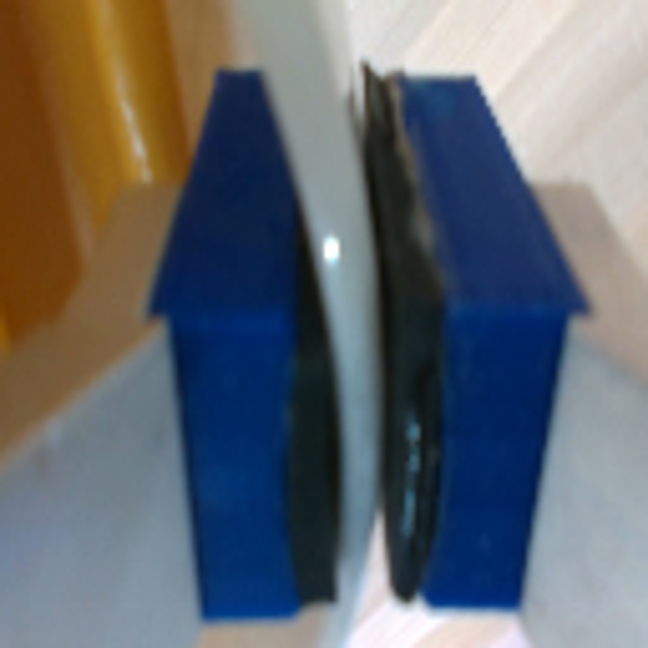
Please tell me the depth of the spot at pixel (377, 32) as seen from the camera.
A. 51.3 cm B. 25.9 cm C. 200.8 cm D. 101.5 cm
B. 25.9 cm
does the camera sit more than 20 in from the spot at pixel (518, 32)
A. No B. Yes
A. No
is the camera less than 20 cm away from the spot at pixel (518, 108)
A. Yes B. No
B. No
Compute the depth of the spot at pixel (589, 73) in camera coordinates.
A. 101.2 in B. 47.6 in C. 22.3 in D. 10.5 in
D. 10.5 in
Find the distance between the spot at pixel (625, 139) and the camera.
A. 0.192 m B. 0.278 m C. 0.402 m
B. 0.278 m
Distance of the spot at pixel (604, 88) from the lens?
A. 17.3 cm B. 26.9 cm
B. 26.9 cm
